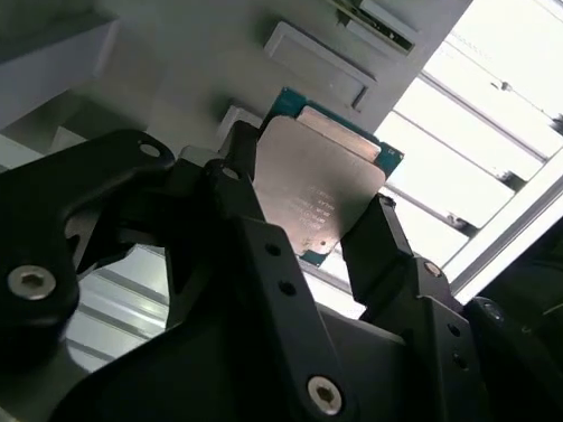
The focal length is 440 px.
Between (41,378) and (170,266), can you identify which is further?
(170,266)

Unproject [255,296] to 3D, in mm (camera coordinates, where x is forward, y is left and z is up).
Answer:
(74, 4, -14)

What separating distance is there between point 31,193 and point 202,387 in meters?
0.04

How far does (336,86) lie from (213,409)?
0.597 feet

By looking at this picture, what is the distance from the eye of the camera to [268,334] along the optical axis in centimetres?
6.7

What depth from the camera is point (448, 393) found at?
74mm

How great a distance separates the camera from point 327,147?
13.5cm

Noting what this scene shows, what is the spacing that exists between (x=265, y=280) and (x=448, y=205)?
0.22 meters

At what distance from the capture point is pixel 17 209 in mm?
71

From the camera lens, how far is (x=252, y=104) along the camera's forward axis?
23.5cm

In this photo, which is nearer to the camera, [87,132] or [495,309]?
[495,309]

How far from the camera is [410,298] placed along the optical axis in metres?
0.11

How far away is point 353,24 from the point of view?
193mm

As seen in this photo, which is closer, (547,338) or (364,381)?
(364,381)

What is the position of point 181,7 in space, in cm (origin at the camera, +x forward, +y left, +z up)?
(21.1, 4.8, 9.9)

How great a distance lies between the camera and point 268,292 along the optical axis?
7.4 centimetres

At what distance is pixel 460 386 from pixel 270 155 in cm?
8.3

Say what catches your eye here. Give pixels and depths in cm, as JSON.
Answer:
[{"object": "cpu", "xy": [317, 195], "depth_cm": 14.3}]
